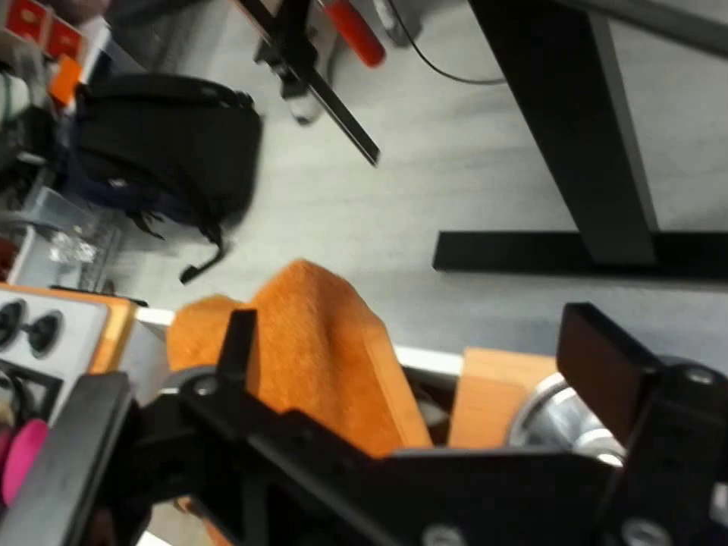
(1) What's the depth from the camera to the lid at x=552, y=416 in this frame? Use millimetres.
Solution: approx. 305 mm
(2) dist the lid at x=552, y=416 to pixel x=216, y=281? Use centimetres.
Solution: approx. 113.9 cm
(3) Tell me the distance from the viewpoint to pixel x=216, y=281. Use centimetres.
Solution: approx. 134.4 cm
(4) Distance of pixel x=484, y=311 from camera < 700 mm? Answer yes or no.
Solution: no
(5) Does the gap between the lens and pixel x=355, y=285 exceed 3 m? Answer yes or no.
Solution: no
